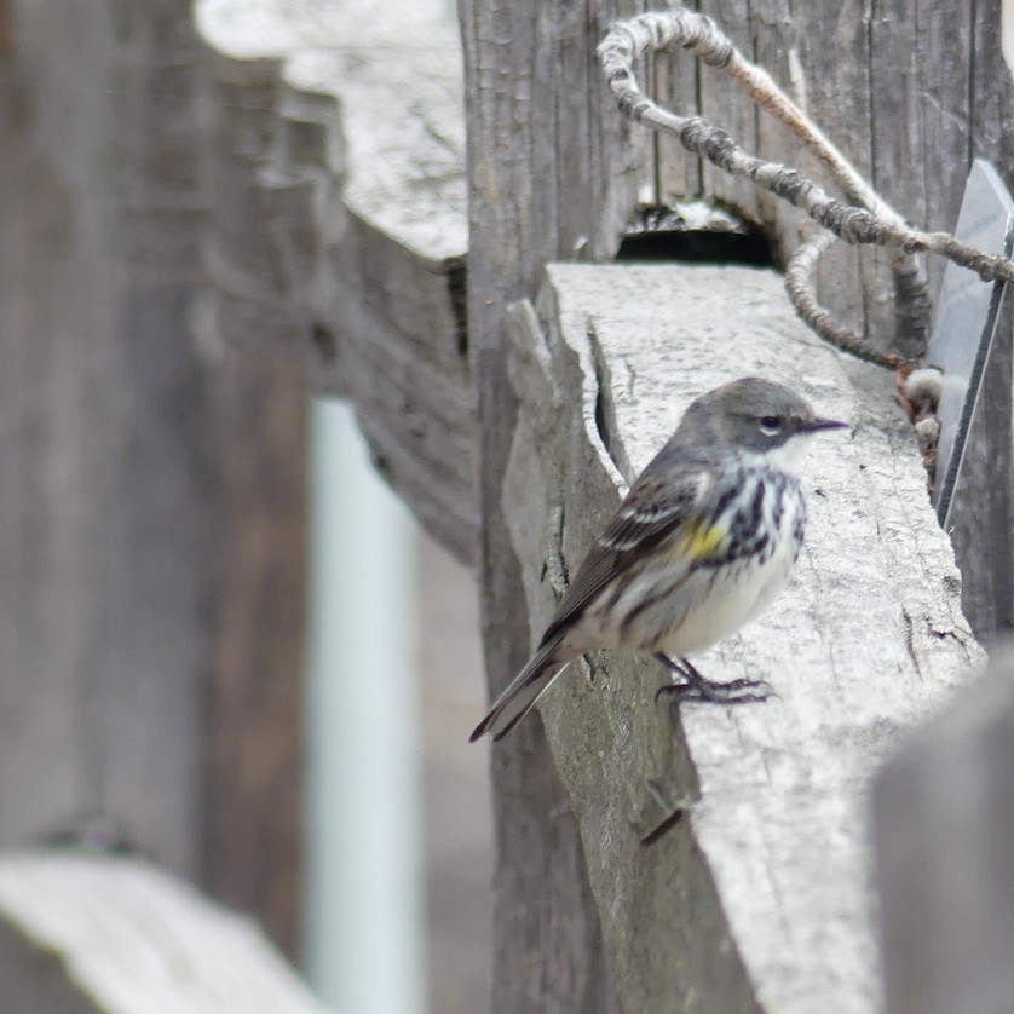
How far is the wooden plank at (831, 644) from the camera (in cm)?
731.0
